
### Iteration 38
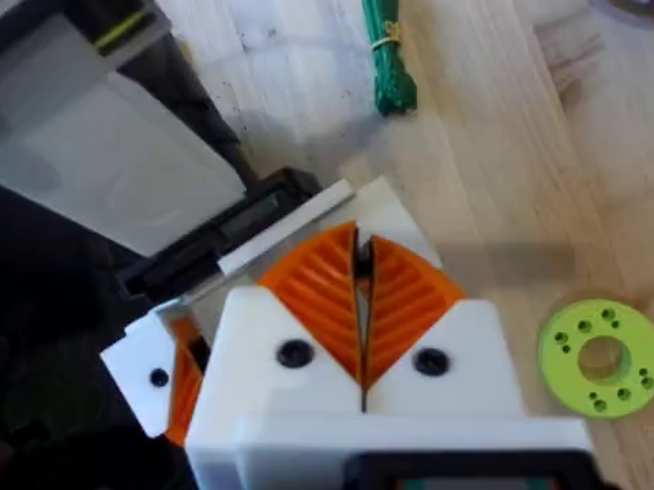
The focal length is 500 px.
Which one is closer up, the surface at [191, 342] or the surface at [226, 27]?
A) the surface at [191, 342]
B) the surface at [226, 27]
A) the surface at [191, 342]

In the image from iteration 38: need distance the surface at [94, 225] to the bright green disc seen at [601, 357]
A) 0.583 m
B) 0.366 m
B) 0.366 m


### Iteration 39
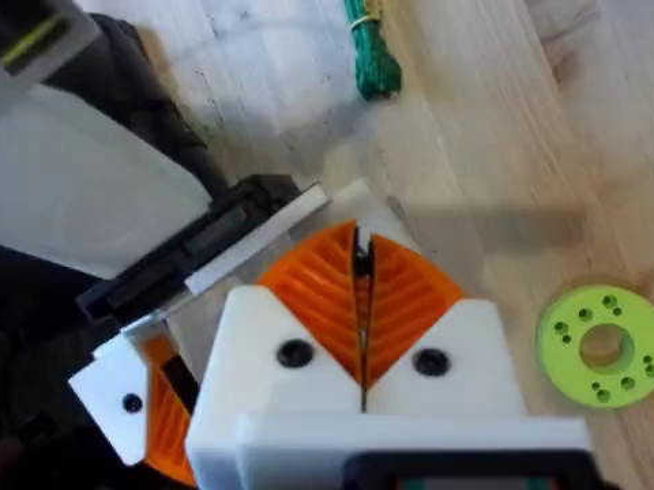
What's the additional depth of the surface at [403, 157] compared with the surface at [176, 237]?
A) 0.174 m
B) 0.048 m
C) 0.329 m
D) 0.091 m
A) 0.174 m

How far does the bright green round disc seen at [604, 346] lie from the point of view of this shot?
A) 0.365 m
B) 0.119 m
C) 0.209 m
A) 0.365 m

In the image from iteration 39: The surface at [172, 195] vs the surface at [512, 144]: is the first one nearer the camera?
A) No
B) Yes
B) Yes

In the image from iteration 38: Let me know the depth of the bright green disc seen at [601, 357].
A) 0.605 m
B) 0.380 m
B) 0.380 m

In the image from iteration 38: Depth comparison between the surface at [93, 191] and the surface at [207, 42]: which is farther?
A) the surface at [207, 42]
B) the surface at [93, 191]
A) the surface at [207, 42]

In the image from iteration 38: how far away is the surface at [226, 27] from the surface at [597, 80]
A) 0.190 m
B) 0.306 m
B) 0.306 m

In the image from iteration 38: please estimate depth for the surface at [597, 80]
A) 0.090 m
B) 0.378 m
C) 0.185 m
B) 0.378 m

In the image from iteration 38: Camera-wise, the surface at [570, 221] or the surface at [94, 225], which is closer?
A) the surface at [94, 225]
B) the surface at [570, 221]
A) the surface at [94, 225]

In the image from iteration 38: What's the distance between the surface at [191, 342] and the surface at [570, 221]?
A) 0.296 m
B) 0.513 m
A) 0.296 m

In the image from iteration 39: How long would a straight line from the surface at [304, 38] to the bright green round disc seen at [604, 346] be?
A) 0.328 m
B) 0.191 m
A) 0.328 m

